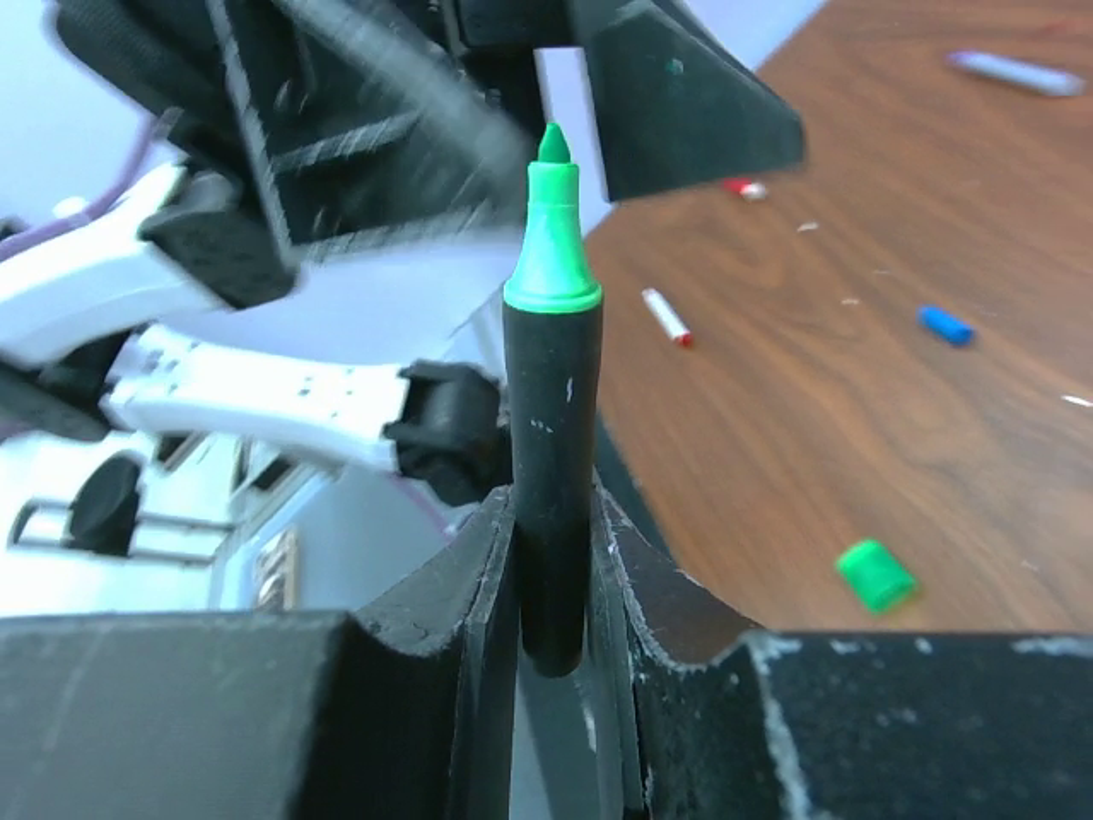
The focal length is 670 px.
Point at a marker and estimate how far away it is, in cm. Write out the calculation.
Position in the image: (550, 427)
Opposite edges: (509, 399), (595, 399)
Apparent size = 595 - 509 = 86 px
True size ~ 1.4 cm
Depth = focal length * true size / apparent size = 670 * 1.4 / 86 = 10.9 cm
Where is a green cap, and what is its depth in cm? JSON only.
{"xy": [875, 574], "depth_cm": 34.4}
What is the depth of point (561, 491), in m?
0.11
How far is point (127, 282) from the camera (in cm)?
33.6
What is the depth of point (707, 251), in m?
0.57
